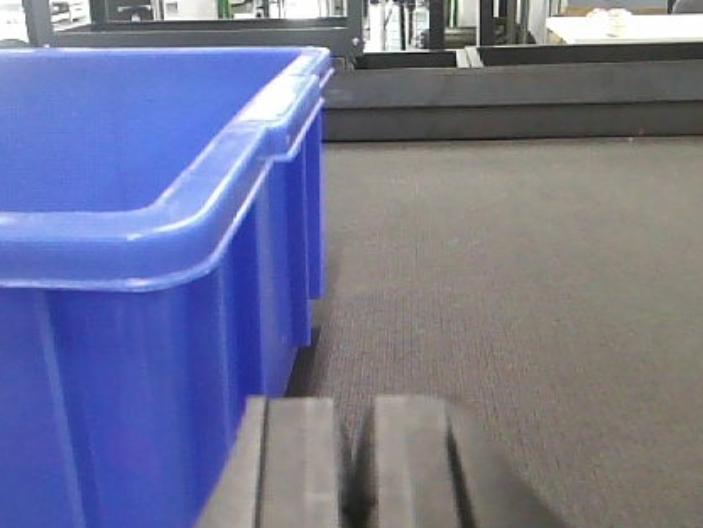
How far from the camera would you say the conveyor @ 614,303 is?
approximately 53.8 centimetres
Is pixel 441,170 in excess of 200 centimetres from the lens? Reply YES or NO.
NO
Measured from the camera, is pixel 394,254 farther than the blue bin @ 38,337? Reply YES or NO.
YES
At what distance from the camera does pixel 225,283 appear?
approximately 26.4 centimetres
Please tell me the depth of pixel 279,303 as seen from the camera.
approximately 38.4 centimetres
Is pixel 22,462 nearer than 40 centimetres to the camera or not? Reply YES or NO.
YES
